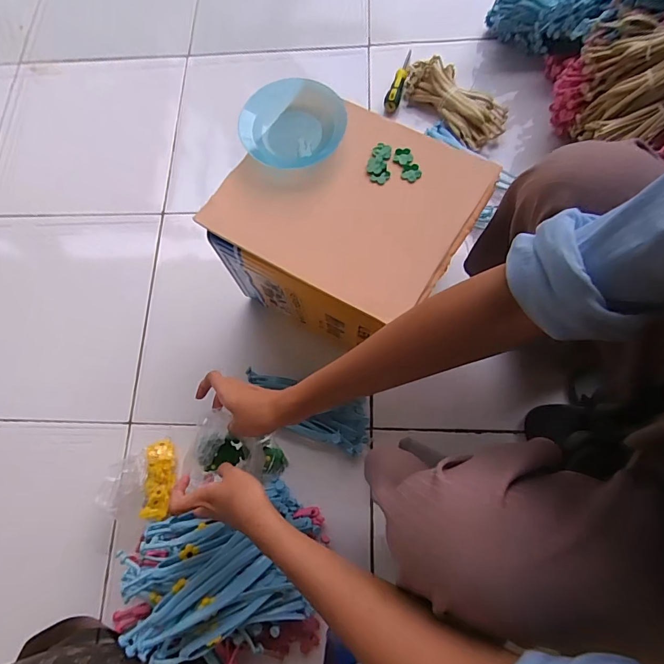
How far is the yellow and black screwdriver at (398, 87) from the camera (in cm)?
81.5
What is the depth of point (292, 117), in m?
0.479
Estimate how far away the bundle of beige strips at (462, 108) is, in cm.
77.0
